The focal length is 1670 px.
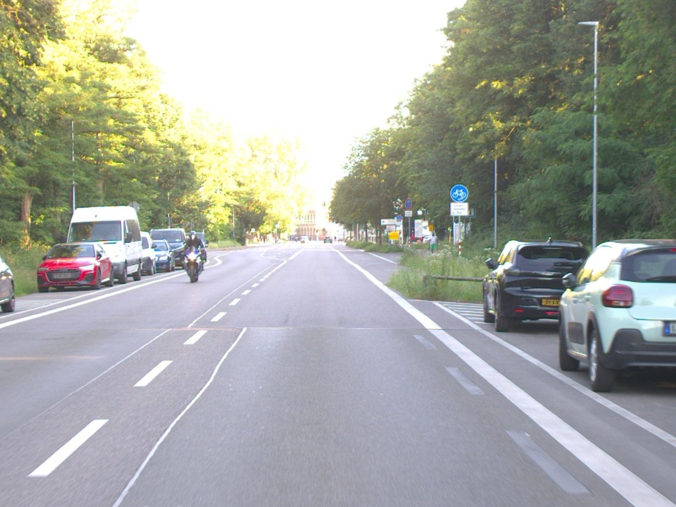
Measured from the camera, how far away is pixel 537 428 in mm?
13108

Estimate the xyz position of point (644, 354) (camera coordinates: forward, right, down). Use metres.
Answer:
(15.62, 2.86, 0.93)

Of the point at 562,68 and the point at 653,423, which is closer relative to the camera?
the point at 653,423

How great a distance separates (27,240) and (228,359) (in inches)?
2367

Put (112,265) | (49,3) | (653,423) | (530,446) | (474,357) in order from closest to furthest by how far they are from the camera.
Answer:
(530,446) < (653,423) < (474,357) < (112,265) < (49,3)

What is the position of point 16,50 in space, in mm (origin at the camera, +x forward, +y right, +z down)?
(56502, -10856, -6831)

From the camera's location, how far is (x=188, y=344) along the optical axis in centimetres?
2208

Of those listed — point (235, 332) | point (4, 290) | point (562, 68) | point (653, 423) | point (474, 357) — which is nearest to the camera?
point (653, 423)

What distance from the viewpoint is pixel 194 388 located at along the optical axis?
634 inches

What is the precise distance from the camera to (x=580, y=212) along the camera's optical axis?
68.0m

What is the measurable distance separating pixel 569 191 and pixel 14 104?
26175 millimetres

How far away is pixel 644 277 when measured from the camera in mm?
15762

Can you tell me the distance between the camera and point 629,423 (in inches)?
535

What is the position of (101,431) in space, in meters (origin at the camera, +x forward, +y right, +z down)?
(12.69, -1.80, 1.34)

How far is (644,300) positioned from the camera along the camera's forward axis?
15645 mm

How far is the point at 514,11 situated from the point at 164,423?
6270 centimetres

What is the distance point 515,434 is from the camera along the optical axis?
12.7 meters

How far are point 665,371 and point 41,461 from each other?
7339 millimetres

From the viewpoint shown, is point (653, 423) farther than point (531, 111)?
No

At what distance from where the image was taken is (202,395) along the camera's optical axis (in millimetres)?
15563

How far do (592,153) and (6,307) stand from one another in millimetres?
36712

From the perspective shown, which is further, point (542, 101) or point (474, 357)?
point (542, 101)

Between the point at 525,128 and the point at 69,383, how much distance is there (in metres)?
61.3
